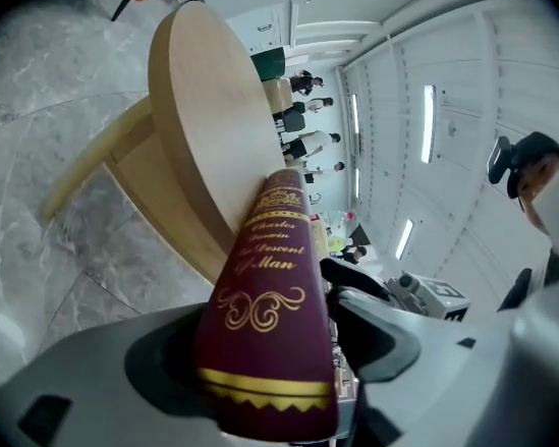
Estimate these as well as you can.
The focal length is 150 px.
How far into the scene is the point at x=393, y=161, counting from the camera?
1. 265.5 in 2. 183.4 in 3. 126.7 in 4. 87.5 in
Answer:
3.
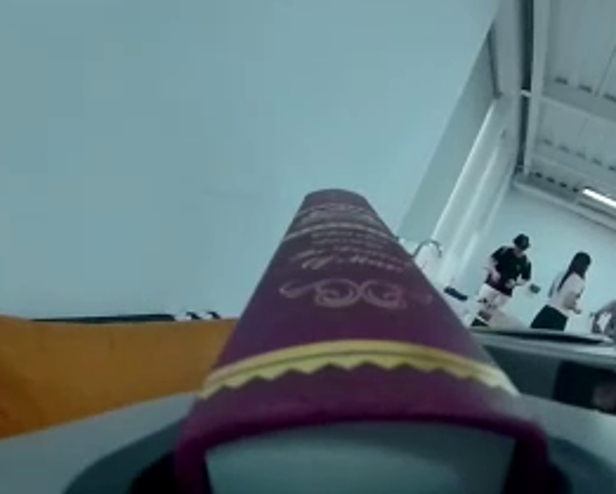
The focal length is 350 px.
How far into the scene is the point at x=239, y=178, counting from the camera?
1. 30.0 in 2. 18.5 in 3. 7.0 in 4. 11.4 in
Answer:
1.
